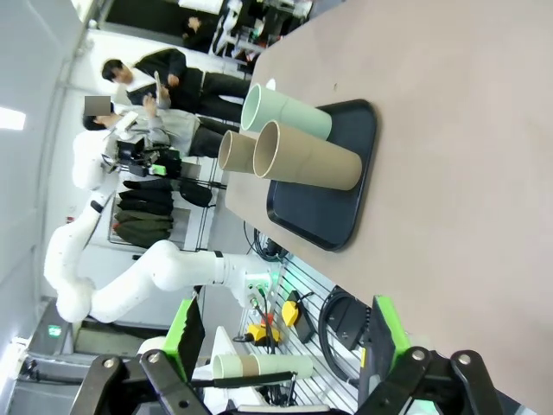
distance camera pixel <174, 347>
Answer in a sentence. That's 0.10 m.
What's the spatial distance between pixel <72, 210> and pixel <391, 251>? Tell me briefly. Roughly 4.36 m.
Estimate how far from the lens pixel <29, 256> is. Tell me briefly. Approximately 3.12 m.
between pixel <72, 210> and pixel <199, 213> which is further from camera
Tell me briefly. Farther: pixel <199, 213>
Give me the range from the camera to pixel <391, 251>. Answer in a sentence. I'd say 0.41 m.
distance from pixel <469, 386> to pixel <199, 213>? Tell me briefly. ~4.52 m
